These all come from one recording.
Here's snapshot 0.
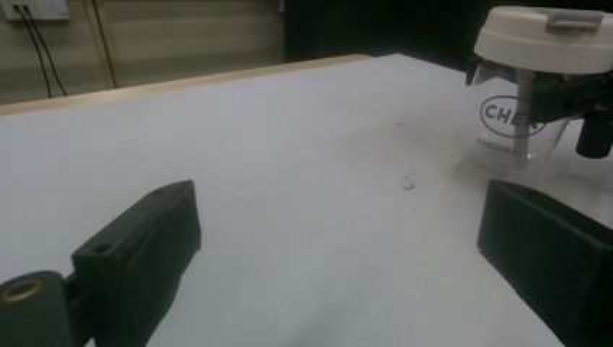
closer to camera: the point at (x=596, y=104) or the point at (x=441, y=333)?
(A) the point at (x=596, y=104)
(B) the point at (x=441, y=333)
B
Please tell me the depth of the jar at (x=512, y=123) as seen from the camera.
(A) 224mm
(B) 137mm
A
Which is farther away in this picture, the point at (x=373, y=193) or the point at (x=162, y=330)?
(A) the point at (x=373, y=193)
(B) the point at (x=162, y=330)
A
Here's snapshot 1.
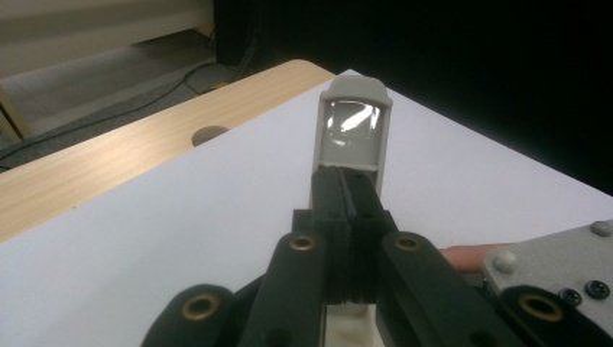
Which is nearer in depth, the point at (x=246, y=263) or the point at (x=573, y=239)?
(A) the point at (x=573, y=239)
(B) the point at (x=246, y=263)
A
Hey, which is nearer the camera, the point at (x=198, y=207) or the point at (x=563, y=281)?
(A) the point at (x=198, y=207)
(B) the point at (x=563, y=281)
B
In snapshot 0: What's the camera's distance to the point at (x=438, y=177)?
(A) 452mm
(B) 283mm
B
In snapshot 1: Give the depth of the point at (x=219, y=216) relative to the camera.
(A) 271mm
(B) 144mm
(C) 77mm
A
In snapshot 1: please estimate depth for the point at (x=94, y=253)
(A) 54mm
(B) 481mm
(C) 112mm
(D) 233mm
D
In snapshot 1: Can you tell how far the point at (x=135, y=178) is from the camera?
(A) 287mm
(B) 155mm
A
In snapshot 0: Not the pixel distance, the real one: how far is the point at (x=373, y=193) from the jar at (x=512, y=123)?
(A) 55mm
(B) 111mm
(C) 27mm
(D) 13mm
B
